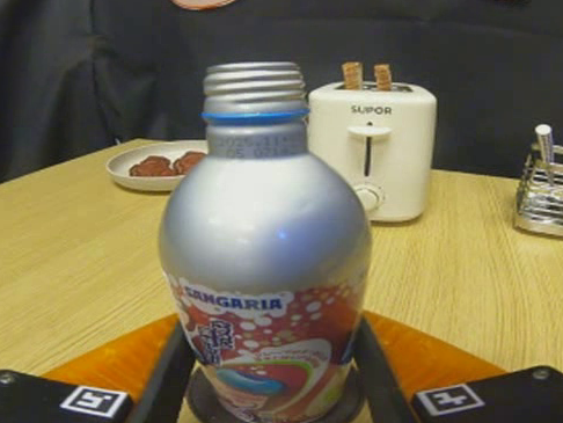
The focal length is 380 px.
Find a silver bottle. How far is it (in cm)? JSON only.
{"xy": [265, 243], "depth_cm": 9.2}
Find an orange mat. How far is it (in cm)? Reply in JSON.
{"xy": [445, 362], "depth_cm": 9.8}
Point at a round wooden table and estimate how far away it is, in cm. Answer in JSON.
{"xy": [34, 267], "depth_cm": 33.2}
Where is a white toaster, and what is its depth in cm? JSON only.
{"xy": [375, 145], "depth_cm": 37.9}
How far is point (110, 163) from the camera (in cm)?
56.2
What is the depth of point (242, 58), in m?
0.789
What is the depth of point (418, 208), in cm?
39.9
